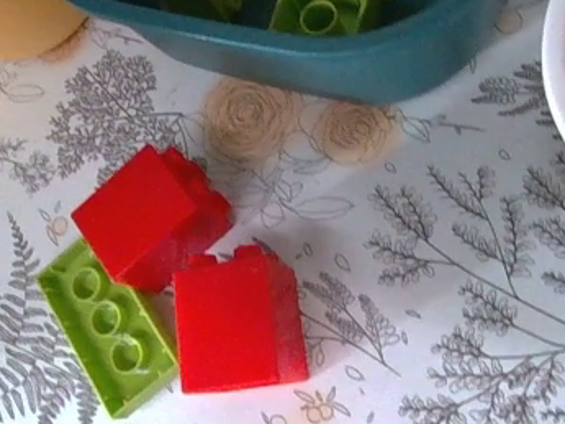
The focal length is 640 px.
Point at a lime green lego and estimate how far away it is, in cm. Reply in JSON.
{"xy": [126, 354], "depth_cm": 22.8}
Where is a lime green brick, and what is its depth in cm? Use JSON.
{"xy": [320, 5], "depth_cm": 22.0}
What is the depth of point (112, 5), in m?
0.195
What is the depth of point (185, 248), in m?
0.224
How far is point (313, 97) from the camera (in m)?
0.240
